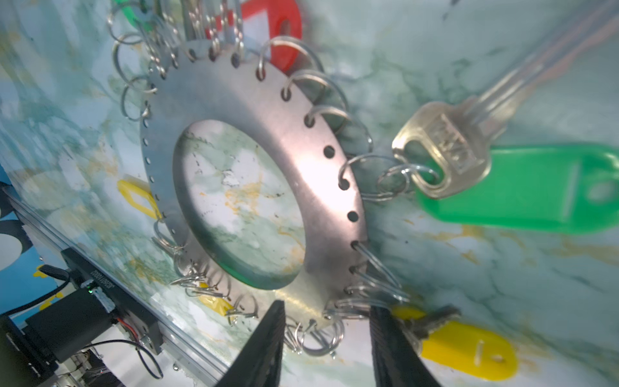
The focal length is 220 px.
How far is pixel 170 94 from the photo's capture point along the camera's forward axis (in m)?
0.10

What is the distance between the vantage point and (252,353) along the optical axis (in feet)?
0.22

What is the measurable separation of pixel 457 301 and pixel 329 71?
9.0 cm

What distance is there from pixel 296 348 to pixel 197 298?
0.340 ft

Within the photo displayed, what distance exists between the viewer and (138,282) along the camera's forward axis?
9.41 inches

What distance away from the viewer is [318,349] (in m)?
0.13

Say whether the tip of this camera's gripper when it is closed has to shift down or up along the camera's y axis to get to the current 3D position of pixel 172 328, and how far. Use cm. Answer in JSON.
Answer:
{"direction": "down", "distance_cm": 10.1}

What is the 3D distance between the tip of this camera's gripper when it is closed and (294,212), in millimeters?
42

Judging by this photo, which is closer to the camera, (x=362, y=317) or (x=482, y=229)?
(x=482, y=229)

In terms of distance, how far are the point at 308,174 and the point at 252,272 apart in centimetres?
8.2

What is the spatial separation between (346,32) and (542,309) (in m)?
0.10

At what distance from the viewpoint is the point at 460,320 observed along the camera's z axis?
0.272 feet

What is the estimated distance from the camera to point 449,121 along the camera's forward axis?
0.06 meters

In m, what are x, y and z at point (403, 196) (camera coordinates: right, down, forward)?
(0.026, 0.003, 0.075)

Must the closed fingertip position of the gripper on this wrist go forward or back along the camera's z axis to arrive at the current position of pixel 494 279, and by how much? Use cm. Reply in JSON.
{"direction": "back", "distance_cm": 2.2}

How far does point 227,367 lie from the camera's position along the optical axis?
78 millimetres

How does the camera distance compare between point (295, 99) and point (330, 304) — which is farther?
point (330, 304)

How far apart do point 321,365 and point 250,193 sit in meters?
0.11

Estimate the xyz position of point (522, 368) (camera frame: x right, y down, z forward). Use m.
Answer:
(0.071, 0.062, 0.079)

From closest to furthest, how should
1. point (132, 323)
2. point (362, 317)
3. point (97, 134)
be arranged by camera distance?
point (362, 317) < point (97, 134) < point (132, 323)

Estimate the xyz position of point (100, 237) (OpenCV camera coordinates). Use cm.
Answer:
(-25.3, 5.1, 24.0)

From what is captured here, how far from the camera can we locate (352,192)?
0.258 feet

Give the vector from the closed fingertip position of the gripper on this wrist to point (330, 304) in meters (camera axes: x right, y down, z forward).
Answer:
(0.003, 0.002, 0.010)

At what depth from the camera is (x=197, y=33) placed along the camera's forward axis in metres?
0.09

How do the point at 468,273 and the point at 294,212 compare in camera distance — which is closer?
the point at 468,273

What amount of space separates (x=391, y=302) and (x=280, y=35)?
10.4cm

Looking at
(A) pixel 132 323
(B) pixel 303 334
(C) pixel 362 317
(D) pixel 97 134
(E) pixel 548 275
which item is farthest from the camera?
(A) pixel 132 323
